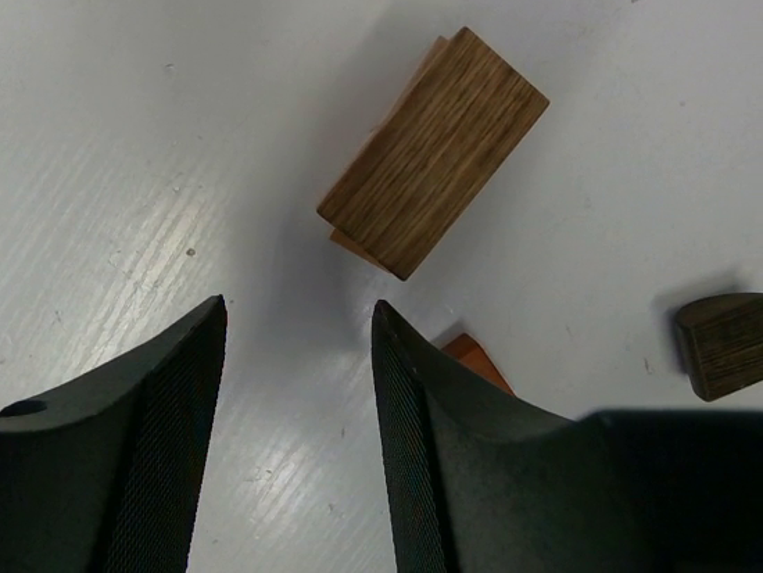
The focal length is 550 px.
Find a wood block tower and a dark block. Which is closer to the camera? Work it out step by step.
Wood block tower: pixel (433, 172), depth ~ 13.6 cm
Dark block: pixel (722, 344), depth ~ 19.0 cm
Compare the depths: 13.6 < 19.0
Answer: wood block tower
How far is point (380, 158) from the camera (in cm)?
13.6
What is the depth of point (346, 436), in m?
0.204
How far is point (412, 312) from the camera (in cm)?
20.0
